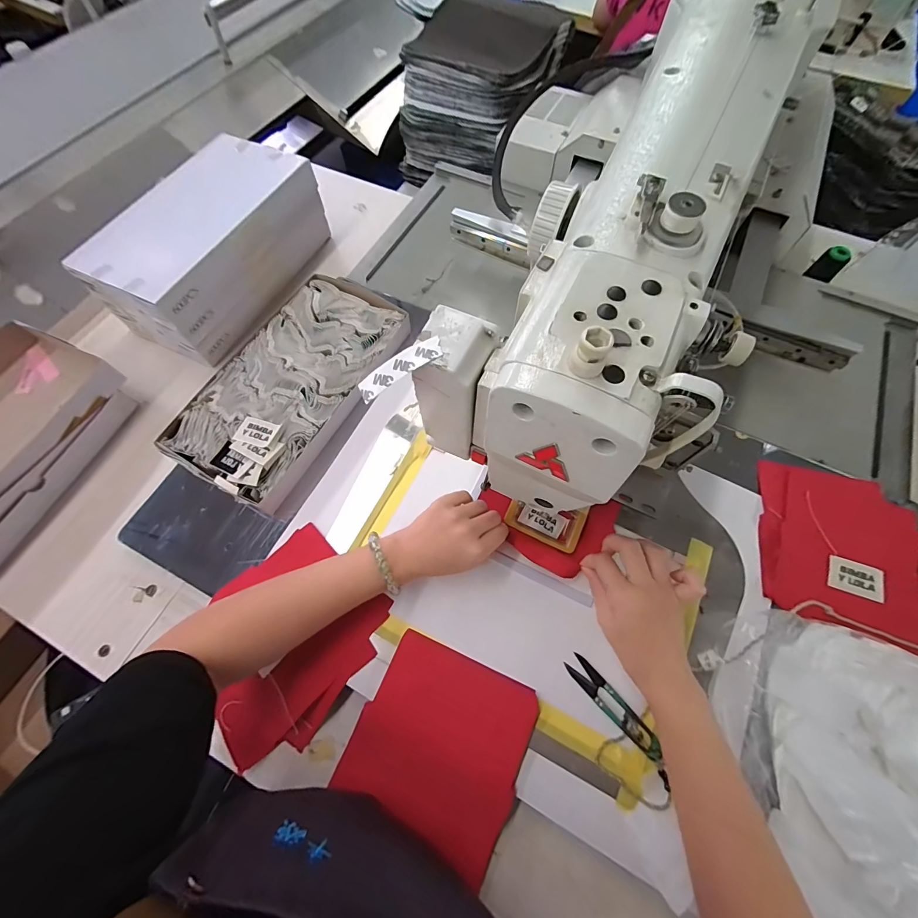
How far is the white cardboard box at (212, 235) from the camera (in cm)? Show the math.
Edge pixels: (130, 330), (303, 158)
Actual span: about 36.4 cm
Apparent span = sqrt((303 - 130)^2 + (330 - 158)^2) = 244 px
Focal length: about 390 px
Distance = focal length * actual span / apparent span = 390 * 36.4 / 244 = 58.2 cm
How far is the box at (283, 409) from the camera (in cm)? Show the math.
Edge pixels: (360, 287), (210, 483)
Actual span: about 31.9 cm
Apparent span = sqrt((360 - 210)^2 + (483 - 287)^2) = 247 px
Distance = focal length * actual span / apparent span = 390 * 31.9 / 247 = 50.4 cm
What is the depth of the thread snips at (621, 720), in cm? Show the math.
Edge pixels: (564, 663), (670, 790)
Actual span: about 15.8 cm
Apparent span = sqrt((670 - 564)^2 + (790 - 663)^2) = 165 px
Distance = focal length * actual span / apparent span = 390 * 15.8 / 165 = 37.3 cm
